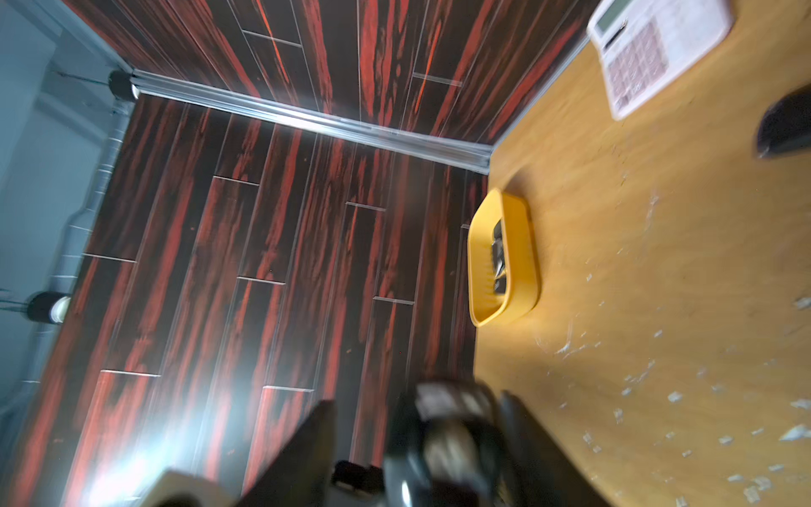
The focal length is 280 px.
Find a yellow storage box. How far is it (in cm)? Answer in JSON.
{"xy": [516, 238], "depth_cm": 50.2}
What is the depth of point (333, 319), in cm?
72.5
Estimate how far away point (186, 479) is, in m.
0.119
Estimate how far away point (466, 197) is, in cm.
84.3
